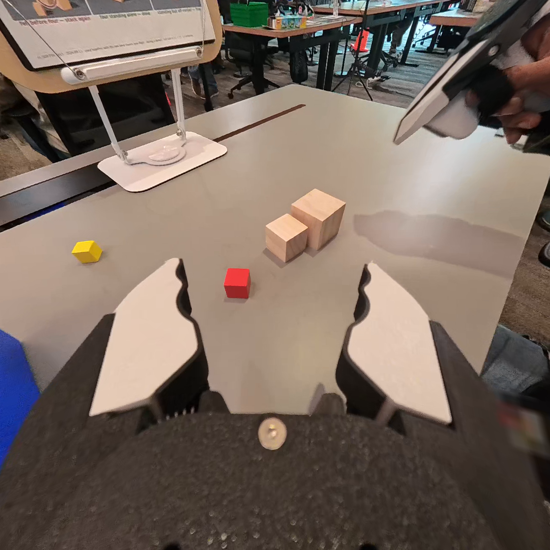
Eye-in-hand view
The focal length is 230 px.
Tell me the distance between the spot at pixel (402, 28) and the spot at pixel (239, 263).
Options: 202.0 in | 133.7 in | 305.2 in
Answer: 202.0 in
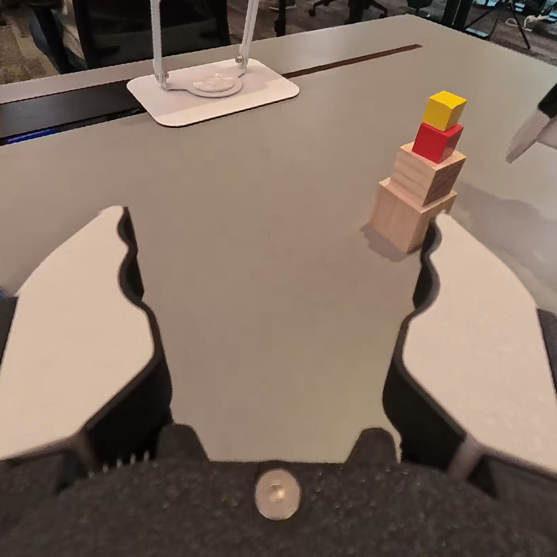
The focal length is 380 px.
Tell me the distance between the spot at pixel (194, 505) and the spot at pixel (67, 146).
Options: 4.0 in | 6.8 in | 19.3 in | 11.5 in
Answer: 19.3 in
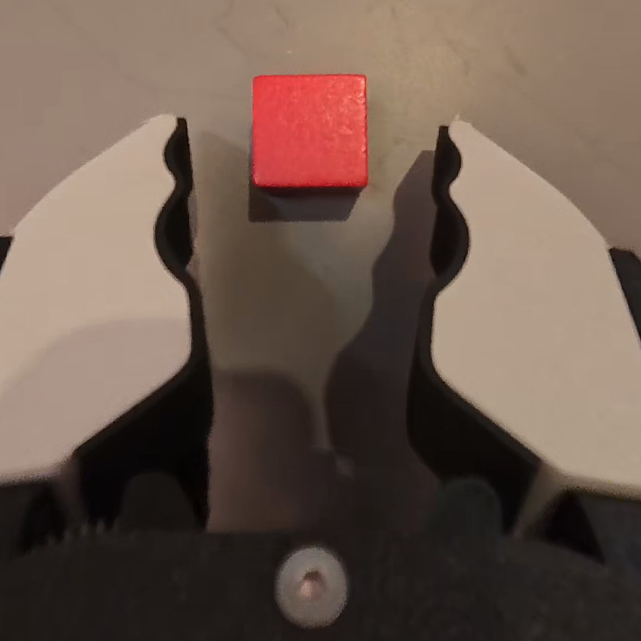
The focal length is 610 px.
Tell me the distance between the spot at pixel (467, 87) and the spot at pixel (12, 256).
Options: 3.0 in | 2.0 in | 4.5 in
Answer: 4.5 in
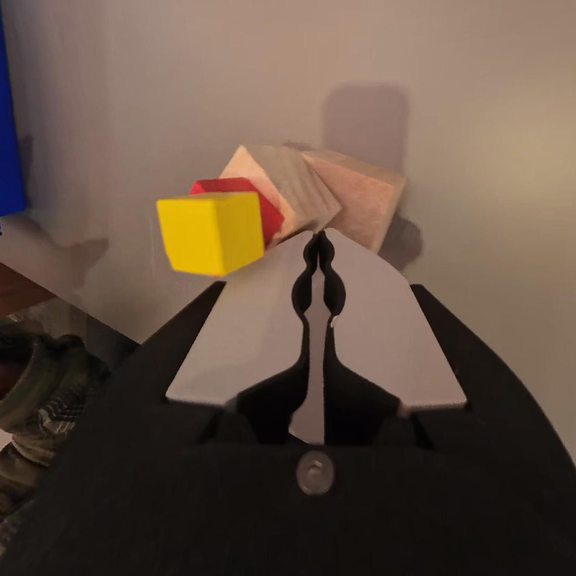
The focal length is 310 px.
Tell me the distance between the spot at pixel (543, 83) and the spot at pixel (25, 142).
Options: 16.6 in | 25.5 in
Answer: 16.6 in
